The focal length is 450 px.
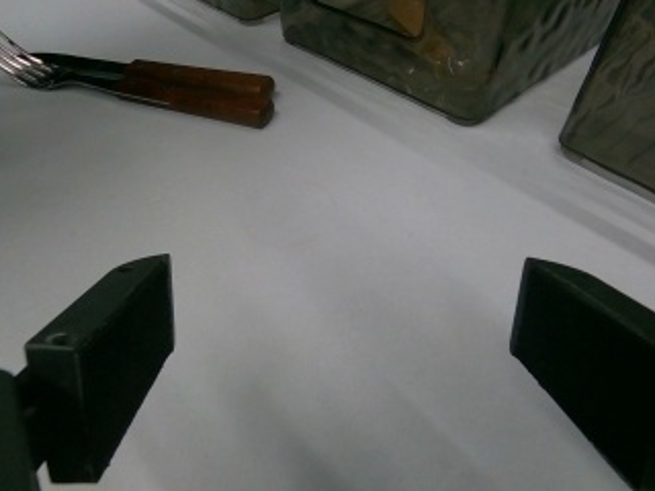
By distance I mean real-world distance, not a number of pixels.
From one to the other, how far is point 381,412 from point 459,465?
0.94 inches

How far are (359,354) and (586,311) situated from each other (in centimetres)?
7.5

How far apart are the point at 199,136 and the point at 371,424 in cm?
16.4

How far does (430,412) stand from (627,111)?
13.6 cm

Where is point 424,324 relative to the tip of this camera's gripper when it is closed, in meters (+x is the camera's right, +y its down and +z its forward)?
(0.030, 0.019, 0.036)

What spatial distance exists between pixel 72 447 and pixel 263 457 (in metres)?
0.07

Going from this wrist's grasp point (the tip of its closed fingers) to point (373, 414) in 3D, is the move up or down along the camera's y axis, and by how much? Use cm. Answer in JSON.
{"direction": "down", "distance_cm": 4.2}

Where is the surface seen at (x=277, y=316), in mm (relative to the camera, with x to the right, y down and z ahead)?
(-17, 24, 152)

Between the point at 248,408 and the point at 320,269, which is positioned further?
the point at 320,269

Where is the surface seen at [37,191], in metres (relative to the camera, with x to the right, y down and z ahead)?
(-0.138, -0.026, 0.202)

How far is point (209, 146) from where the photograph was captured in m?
0.22

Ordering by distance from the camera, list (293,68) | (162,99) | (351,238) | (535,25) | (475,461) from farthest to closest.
(293,68)
(162,99)
(535,25)
(351,238)
(475,461)

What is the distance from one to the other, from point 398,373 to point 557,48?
0.19m

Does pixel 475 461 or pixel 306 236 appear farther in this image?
pixel 306 236

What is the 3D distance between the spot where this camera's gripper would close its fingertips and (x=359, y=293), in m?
0.05

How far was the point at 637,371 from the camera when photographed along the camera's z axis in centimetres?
6.9

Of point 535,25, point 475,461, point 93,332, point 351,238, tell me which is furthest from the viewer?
point 535,25

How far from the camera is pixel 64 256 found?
174 millimetres

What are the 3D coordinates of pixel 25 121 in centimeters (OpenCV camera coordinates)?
(-17.3, -7.1, 24.3)

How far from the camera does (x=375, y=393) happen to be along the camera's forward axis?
13.3cm

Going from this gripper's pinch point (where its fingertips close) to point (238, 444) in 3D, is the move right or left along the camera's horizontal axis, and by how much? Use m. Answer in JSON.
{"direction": "left", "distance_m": 0.027}

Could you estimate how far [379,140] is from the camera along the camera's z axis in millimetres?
214

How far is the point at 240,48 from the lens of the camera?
286mm

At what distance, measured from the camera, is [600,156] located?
7.49 inches

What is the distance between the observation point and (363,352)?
14.2cm

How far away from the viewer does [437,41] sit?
0.20m

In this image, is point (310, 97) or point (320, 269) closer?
point (320, 269)
